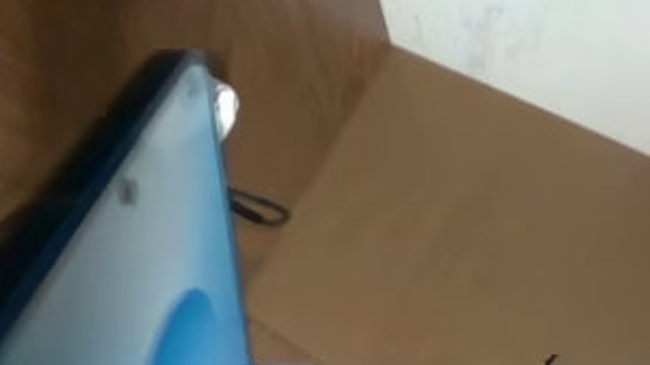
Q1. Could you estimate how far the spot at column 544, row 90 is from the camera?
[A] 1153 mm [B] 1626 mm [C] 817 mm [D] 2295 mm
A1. C

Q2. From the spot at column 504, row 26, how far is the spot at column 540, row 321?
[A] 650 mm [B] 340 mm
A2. B

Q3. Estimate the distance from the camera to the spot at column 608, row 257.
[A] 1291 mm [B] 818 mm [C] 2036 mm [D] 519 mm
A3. B

